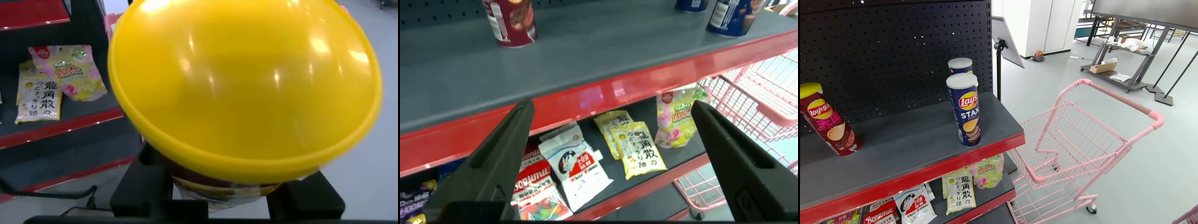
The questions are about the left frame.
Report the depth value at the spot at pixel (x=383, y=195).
roughly 43.1 inches
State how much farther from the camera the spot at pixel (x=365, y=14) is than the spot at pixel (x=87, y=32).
roughly 53.8 inches
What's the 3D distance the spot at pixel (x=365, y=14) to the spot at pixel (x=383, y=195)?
roughly 76.4 inches
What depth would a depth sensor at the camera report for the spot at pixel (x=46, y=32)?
roughly 27.6 inches
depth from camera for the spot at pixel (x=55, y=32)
roughly 28.1 inches
